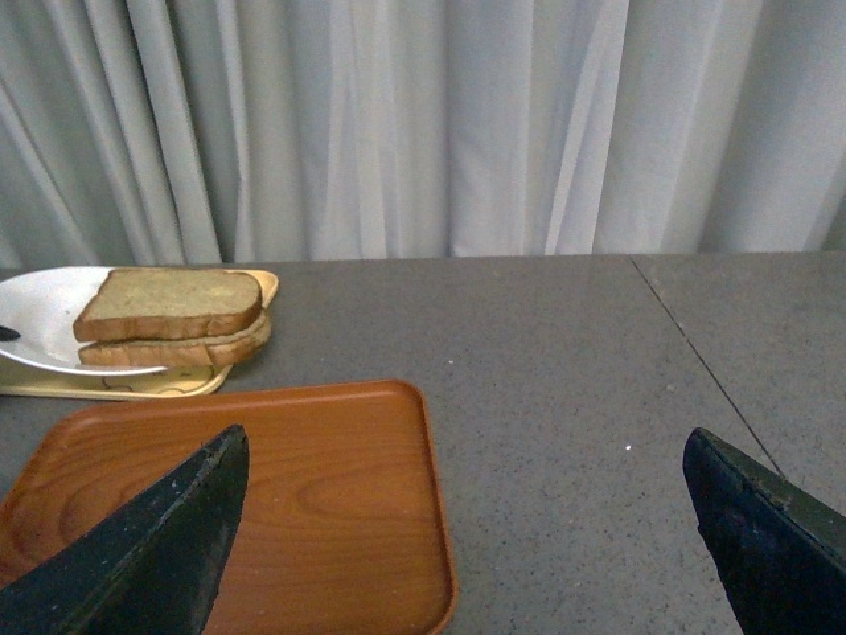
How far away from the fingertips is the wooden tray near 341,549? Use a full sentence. The straight-line distance between the gripper tips and the wooden tray near 341,549 is 27.9 centimeters.
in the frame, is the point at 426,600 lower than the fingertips Yes.
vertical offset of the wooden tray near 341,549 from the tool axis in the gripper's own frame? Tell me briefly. Go 22.9 centimeters down.
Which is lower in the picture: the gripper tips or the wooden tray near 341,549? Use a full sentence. The wooden tray near 341,549 is lower in the picture.
